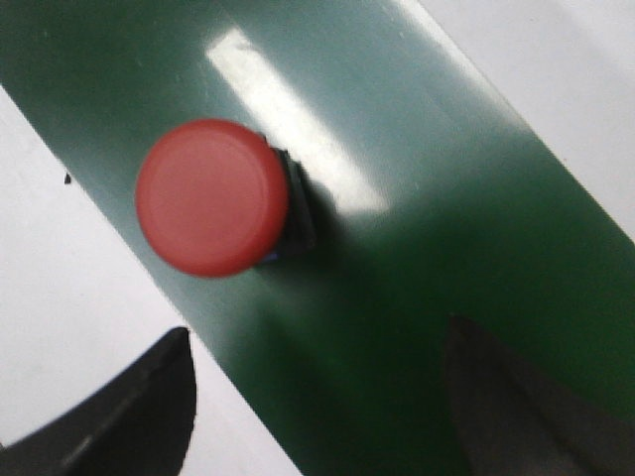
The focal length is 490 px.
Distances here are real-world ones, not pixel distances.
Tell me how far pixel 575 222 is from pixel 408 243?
2.36 inches

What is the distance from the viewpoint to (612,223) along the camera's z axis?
6.98 inches

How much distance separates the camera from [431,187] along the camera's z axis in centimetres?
18.5

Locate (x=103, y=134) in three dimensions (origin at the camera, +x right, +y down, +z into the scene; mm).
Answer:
(-86, -38, 200)

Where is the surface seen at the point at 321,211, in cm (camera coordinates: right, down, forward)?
(0.3, -0.6, 18.9)

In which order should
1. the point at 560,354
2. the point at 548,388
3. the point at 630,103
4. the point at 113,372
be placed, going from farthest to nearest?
the point at 113,372 > the point at 630,103 > the point at 560,354 > the point at 548,388

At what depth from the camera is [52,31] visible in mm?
205

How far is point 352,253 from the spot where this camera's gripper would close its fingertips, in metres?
0.076

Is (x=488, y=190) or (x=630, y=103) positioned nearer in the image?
(x=488, y=190)

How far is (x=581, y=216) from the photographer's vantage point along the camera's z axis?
17.8cm

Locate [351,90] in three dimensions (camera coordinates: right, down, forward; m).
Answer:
(0.014, -0.052, 0.189)

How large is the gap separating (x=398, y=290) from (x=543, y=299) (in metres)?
0.052

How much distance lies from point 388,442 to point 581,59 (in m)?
0.207

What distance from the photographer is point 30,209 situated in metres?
0.281

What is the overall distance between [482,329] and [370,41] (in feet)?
0.414

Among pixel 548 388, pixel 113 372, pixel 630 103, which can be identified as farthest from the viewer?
pixel 113 372

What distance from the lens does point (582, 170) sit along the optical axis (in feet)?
0.809

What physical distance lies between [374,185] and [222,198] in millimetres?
92

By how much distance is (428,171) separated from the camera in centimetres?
18.5

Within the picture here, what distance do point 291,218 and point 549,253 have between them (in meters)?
0.096

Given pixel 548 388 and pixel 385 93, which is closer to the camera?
pixel 548 388

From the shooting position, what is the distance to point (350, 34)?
0.189 m

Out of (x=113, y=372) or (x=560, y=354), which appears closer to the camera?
(x=560, y=354)

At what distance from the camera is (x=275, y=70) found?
0.192 meters

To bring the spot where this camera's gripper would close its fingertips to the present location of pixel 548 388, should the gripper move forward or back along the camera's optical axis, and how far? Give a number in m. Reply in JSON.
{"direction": "back", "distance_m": 0.034}

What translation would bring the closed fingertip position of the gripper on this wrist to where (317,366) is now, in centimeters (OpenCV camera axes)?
(-0.2, 2.2, 7.3)

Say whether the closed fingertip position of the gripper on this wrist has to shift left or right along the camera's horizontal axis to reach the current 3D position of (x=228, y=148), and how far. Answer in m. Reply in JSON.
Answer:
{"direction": "left", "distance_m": 0.022}
